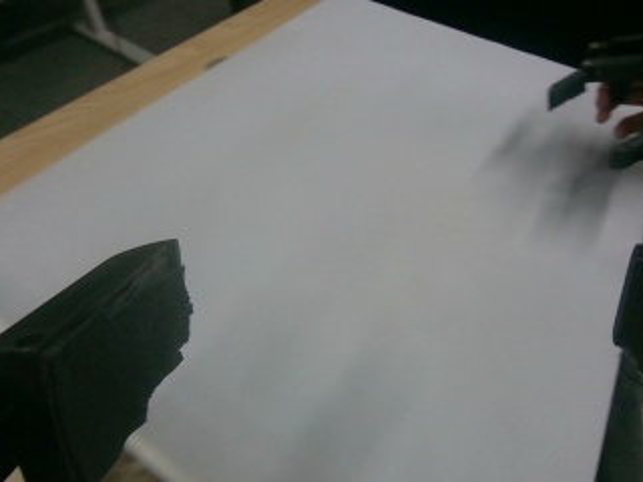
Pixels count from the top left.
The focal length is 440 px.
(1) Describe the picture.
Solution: A dark gripper's jaws frame a mostly empty white surface with a wooden edge, while part of another dark gripper and some fingers show at the upper right.
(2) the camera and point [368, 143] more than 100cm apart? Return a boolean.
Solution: false
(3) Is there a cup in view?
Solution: No, there isn't one.
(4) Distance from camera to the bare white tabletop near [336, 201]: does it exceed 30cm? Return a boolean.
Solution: true
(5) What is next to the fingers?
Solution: A dark gripper is next to the fingers at the upper right.
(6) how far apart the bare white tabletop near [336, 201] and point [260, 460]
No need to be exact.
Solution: Roughly 22cm.
